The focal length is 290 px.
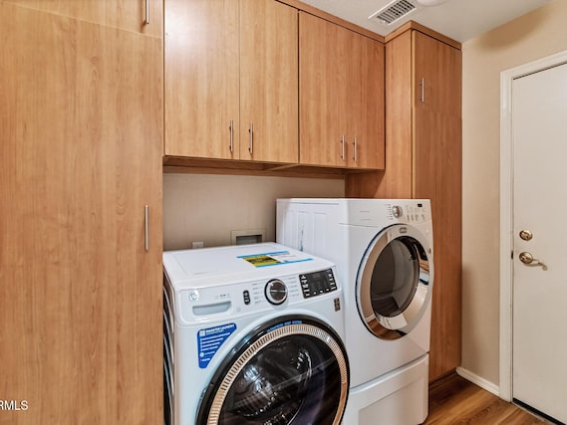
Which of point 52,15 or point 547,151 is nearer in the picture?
point 52,15

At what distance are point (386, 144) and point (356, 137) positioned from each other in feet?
0.92

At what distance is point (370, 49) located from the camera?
1.94m

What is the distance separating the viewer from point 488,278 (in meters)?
2.05

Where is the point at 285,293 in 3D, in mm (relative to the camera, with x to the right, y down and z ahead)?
(6, 315, 1148)

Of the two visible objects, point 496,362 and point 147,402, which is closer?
point 147,402

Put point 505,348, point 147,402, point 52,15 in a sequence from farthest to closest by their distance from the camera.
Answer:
point 505,348 → point 147,402 → point 52,15

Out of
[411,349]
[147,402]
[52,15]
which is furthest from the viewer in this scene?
[411,349]

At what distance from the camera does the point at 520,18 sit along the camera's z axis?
185 centimetres

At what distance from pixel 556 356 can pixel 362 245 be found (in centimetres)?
143

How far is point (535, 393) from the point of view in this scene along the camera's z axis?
6.06 feet

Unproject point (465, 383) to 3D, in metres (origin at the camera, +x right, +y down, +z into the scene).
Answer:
(1.29, 1.21, 2.13)

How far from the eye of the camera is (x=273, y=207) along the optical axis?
205 centimetres

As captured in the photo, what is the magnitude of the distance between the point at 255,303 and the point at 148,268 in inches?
15.8

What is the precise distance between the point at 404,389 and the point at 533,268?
42.7 inches

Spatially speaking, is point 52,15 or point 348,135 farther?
point 348,135

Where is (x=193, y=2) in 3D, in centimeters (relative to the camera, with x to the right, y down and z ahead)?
(-42, -97, 135)

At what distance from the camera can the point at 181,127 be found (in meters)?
1.34

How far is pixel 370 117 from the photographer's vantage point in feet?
6.40

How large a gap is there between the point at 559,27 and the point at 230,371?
7.97ft

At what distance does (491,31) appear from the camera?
1.99 m

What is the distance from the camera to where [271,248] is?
66.6 inches

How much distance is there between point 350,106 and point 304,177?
1.89ft
